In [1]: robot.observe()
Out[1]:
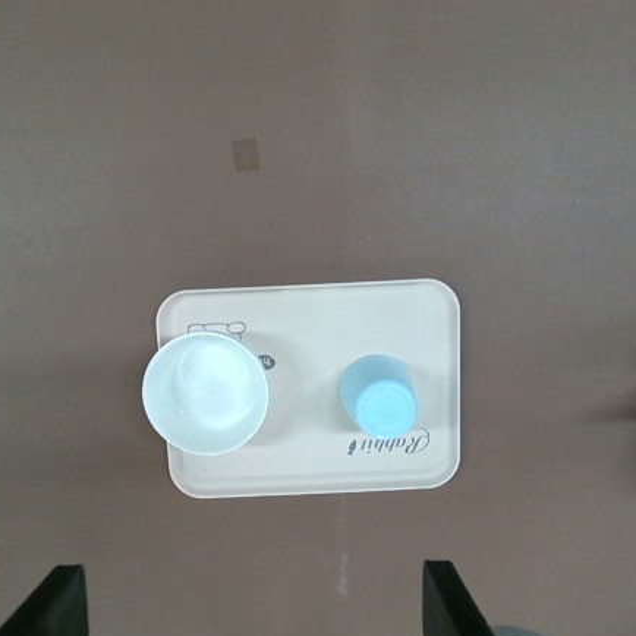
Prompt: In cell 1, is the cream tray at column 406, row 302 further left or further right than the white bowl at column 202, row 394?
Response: right

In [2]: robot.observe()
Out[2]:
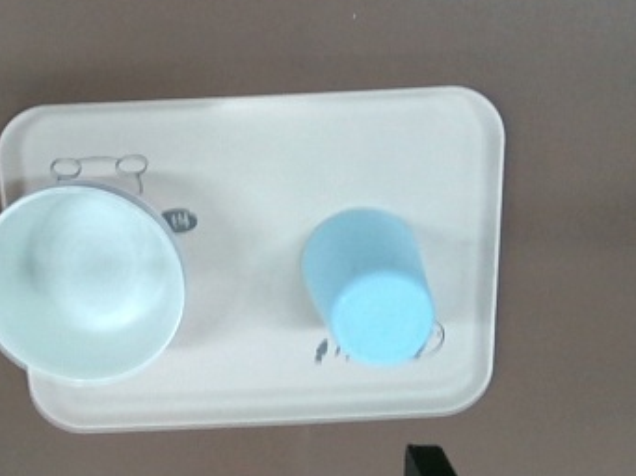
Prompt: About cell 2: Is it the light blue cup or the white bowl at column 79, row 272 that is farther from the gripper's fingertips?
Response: white bowl

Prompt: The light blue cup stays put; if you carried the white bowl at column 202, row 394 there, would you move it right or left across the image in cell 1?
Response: right

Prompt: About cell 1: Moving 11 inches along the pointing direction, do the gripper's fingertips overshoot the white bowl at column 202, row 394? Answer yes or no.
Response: No.

